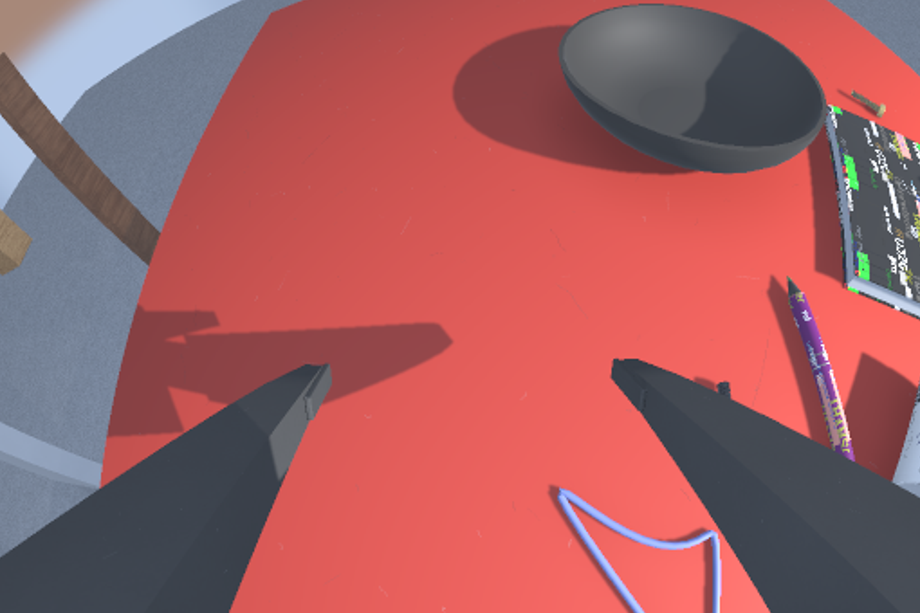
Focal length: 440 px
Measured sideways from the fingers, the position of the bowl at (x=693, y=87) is 17 cm right.
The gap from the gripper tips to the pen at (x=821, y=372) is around 15 cm.
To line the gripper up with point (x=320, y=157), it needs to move 9 cm left.
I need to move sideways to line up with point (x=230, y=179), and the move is 18 cm left.
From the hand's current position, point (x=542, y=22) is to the right.
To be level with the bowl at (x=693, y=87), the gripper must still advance 15 cm.
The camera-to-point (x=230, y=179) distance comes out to 31 cm.
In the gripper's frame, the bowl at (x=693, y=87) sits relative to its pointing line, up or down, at 13 cm up.
